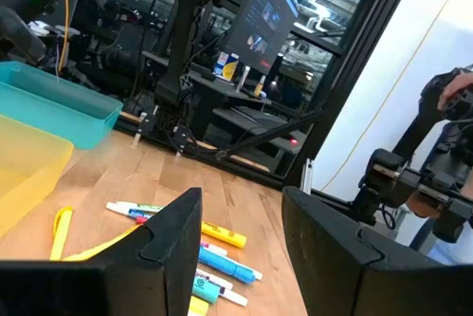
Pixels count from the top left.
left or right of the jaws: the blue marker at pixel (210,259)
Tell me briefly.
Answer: Left for the blue marker at pixel (210,259).
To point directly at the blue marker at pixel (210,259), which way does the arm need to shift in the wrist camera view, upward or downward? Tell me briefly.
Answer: Down, in the image.
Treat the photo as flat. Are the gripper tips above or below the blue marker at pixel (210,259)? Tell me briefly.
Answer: In the photo, the gripper tips are above the blue marker at pixel (210,259).
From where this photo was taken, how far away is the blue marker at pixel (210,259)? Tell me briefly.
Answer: The depth is 40.1 centimeters.
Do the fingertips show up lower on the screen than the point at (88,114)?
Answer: Yes.
